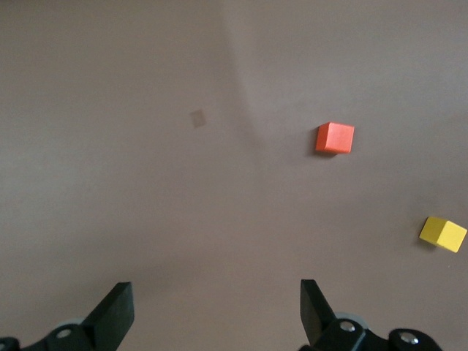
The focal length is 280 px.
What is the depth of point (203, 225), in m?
0.539
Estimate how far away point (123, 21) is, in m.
0.505
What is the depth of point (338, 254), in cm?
57.3
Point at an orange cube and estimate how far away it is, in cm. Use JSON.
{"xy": [336, 138], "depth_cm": 51.3}
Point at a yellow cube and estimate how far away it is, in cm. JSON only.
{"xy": [442, 234], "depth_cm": 54.5}
